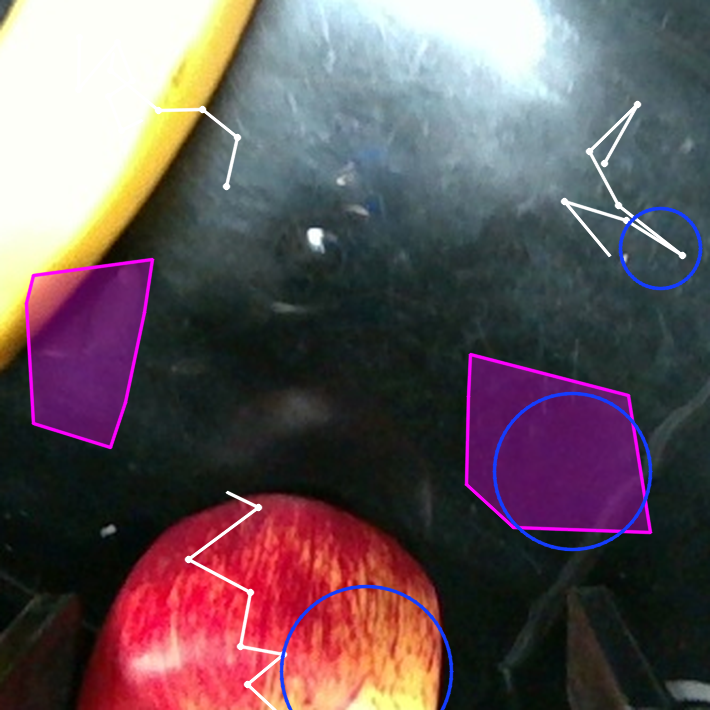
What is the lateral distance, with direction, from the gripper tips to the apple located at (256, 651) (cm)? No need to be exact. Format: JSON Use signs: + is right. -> {"right_cm": -1}
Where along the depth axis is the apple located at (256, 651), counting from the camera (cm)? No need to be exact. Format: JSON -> {"answer_cm": 14}
